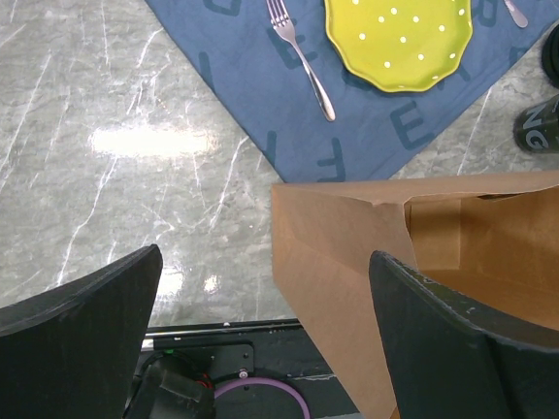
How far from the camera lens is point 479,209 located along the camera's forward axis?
46.7 cm

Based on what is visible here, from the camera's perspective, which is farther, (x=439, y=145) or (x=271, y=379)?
(x=439, y=145)

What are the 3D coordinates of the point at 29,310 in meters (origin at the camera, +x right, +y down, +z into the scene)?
(-0.055, 0.023, 0.083)

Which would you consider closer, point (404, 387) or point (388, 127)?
point (404, 387)

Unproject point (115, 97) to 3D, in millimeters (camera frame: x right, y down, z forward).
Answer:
(-188, -128, 432)

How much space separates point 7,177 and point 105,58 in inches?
6.71

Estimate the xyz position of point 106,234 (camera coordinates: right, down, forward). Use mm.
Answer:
(-199, 29, 435)

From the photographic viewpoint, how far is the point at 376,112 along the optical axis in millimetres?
483

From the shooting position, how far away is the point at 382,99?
1.586 feet

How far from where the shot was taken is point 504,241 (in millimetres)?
424

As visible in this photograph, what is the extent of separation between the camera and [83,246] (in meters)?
0.432

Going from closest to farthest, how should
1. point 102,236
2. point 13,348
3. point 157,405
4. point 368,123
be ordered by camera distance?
point 13,348
point 157,405
point 102,236
point 368,123

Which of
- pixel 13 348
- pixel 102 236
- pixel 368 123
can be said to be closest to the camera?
pixel 13 348

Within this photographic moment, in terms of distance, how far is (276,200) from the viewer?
42.5cm

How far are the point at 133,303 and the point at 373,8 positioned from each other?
0.477m

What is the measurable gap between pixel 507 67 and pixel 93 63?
52.7 centimetres

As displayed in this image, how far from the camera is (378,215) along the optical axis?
192 millimetres

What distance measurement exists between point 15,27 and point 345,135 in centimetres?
39.2

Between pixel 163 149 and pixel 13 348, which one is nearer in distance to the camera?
pixel 13 348

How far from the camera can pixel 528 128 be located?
490mm

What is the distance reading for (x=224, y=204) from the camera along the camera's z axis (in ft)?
1.501

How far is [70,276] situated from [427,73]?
50.0 centimetres

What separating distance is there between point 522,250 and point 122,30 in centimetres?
50.1
